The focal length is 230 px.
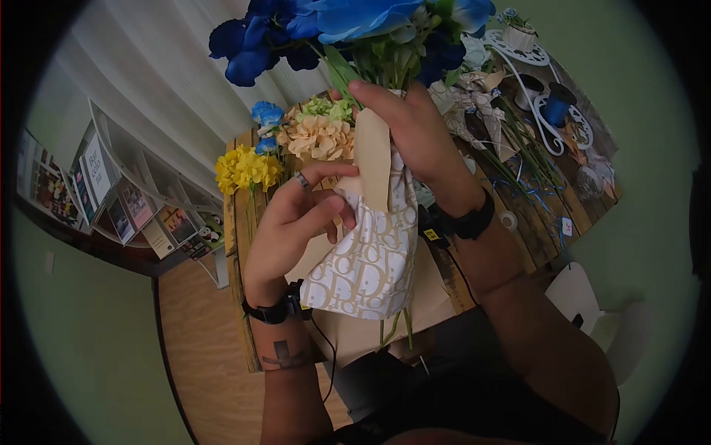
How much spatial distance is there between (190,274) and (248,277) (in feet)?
5.54

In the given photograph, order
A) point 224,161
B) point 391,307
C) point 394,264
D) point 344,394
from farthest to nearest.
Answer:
point 224,161, point 344,394, point 391,307, point 394,264

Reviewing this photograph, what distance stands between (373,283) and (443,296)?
22.1 cm

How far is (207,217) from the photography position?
1.04 metres

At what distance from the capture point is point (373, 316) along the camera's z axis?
0.889 feet

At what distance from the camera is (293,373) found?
1.019 ft

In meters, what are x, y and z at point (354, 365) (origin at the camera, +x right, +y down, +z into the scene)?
(-0.017, 0.382, 0.520)

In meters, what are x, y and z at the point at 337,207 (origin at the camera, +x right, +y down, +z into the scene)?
(-0.023, -0.015, 0.232)

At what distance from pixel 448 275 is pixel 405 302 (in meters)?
0.17

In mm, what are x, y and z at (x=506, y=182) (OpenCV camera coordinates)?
(343, -94, 454)

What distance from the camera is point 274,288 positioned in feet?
0.83

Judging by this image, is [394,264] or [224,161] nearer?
[394,264]

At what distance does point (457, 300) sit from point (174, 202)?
3.680ft

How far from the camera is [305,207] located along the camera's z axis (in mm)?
262

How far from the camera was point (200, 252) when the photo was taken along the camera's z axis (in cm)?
114.1

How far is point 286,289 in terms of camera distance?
0.951 feet

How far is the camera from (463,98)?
20.22 inches

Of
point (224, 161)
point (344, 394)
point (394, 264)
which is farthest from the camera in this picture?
point (224, 161)

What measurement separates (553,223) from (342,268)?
0.48 m

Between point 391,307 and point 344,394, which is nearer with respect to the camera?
point 391,307

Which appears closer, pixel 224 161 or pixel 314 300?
pixel 314 300

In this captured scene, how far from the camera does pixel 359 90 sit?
17.7 cm

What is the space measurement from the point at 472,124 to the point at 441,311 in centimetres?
48.6
